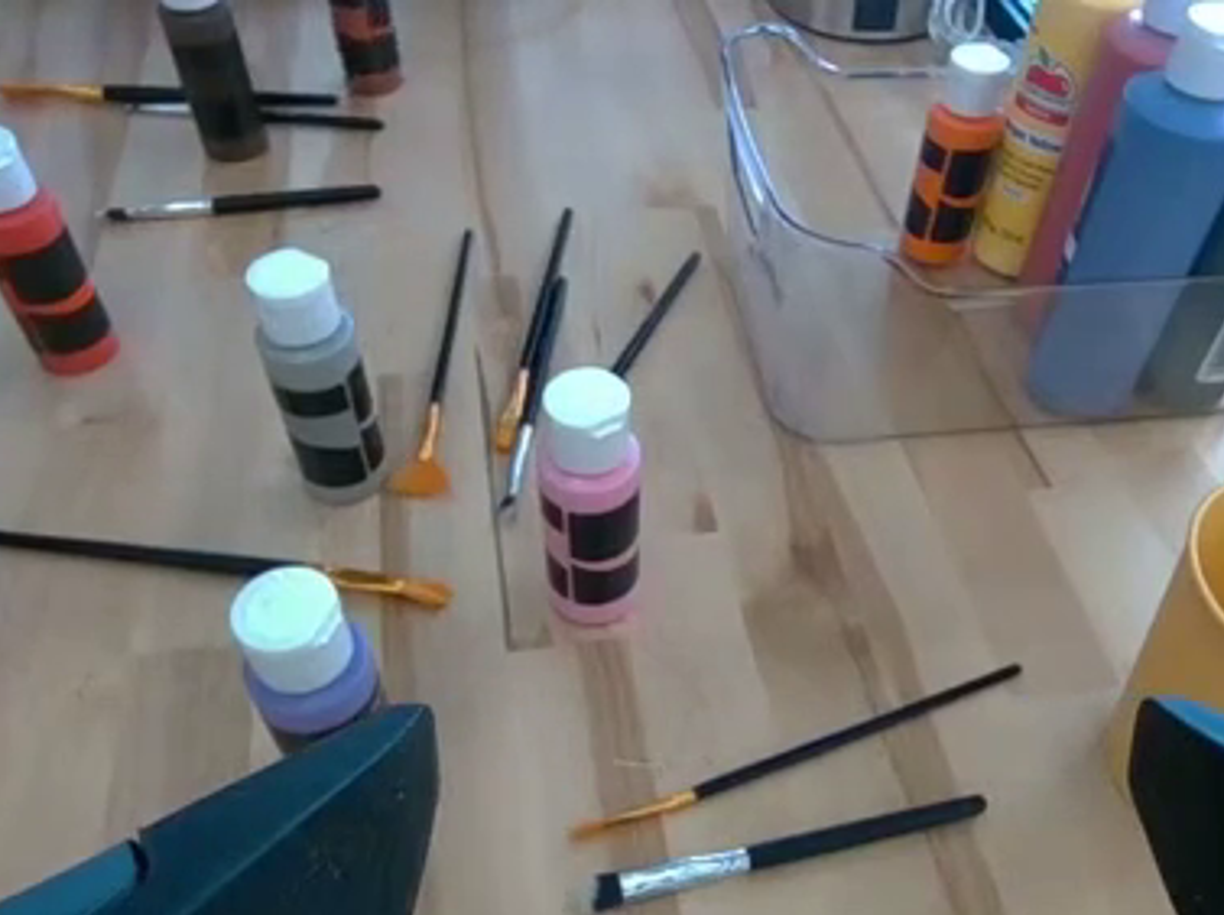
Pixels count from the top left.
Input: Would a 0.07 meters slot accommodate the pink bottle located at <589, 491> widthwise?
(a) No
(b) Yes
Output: b
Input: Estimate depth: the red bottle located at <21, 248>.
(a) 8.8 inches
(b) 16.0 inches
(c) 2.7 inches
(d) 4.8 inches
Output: b
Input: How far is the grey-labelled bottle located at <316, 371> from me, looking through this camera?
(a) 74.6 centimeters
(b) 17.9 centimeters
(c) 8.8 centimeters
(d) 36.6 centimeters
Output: d
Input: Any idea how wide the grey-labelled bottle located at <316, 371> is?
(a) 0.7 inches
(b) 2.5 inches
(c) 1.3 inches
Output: c
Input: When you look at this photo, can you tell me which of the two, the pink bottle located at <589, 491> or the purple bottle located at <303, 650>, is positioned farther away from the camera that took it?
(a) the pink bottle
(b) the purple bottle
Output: a
